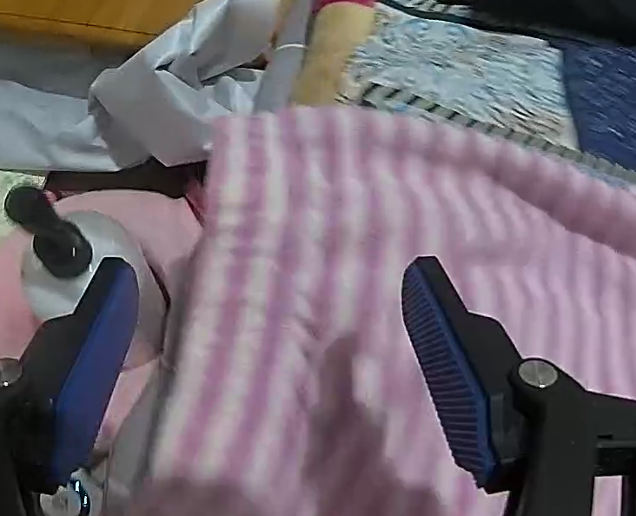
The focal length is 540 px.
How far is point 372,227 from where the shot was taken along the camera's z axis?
179 mm

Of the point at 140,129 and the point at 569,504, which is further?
the point at 140,129

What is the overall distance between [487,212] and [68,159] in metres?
0.320

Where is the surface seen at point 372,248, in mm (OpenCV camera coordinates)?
(18, -3, 176)

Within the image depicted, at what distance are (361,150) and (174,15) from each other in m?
0.239

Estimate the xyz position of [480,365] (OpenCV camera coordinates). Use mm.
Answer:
(26, 18, 84)

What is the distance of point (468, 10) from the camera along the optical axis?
330mm

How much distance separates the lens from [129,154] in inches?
14.51

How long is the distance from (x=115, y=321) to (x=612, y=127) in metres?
0.270

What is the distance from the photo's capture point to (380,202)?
0.184 metres

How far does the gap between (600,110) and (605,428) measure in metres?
0.251

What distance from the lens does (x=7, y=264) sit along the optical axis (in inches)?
12.81

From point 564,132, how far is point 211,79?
0.220 meters

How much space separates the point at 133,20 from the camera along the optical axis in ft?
1.120

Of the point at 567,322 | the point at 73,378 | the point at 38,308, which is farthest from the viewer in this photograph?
the point at 38,308

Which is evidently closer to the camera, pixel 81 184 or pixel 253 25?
pixel 253 25

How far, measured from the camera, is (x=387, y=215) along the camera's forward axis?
0.182 m

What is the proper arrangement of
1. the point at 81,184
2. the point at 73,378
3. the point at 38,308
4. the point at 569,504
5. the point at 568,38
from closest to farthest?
the point at 569,504 → the point at 73,378 → the point at 38,308 → the point at 568,38 → the point at 81,184

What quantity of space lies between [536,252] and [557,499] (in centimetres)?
14.5

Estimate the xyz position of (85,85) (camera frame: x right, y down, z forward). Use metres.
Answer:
(-0.189, -0.135, 0.387)

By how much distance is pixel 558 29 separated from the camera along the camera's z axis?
1.037ft

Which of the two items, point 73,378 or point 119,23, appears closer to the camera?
point 73,378

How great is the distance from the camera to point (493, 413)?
7.5cm
